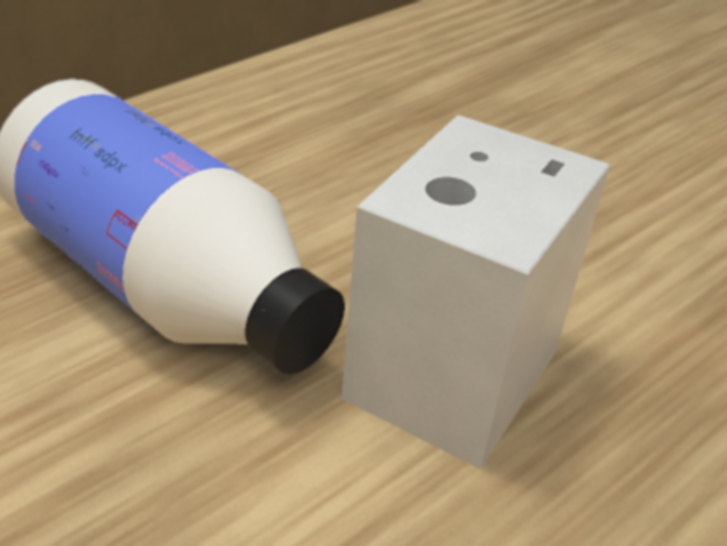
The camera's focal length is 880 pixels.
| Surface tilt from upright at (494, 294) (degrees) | 0 |
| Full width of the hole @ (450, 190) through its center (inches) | 0.6 |
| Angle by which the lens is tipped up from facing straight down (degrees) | 51 |
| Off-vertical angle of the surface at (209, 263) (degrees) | 41 |
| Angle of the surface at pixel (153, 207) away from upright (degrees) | 58 |
